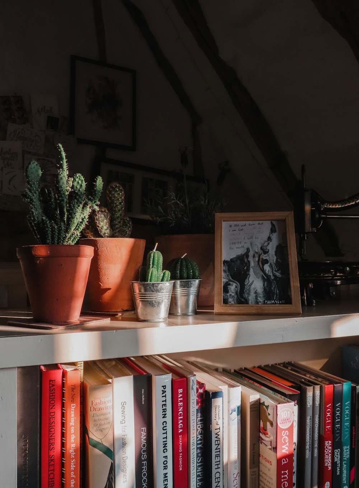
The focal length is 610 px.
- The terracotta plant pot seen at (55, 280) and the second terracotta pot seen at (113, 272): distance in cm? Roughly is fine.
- The distance is about 15 centimetres.
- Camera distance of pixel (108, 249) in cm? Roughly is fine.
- 115 centimetres or so.
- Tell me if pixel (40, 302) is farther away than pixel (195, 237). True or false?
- false
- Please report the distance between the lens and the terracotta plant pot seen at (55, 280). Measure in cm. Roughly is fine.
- I'd say 104 centimetres.
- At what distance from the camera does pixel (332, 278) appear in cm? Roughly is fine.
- Roughly 130 centimetres.
